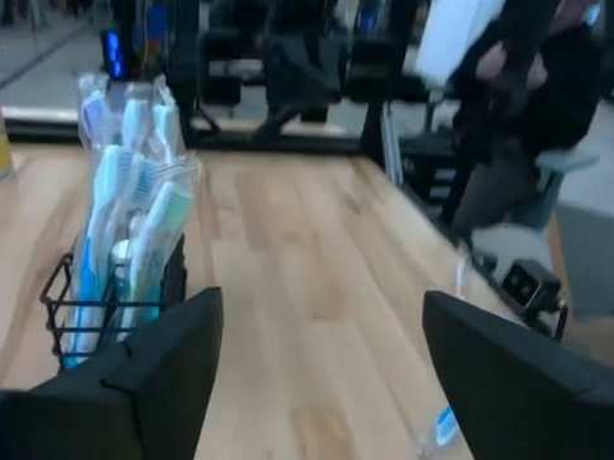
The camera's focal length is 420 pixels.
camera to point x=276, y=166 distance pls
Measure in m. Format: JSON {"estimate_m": 0.631}
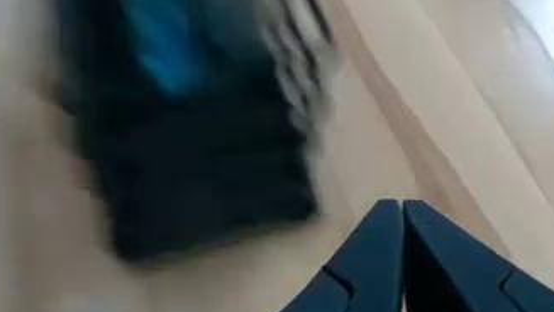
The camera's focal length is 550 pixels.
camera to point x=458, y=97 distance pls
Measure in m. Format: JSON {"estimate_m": 0.289}
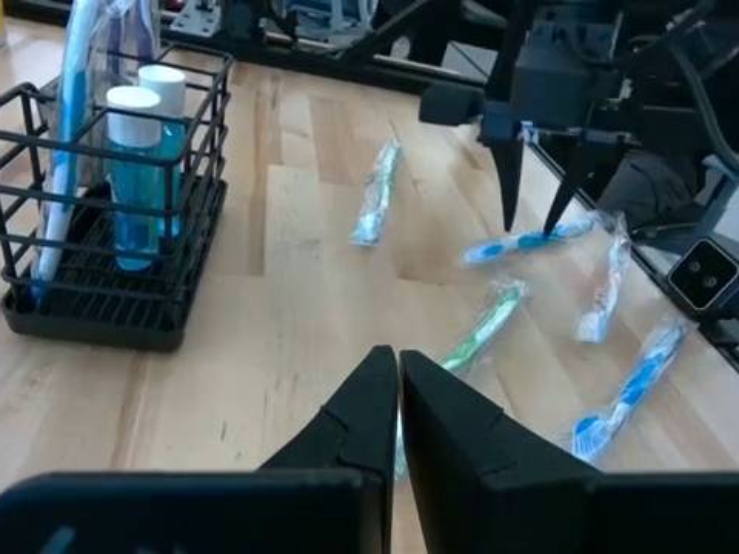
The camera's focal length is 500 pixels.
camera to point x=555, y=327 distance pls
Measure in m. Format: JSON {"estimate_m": 0.307}
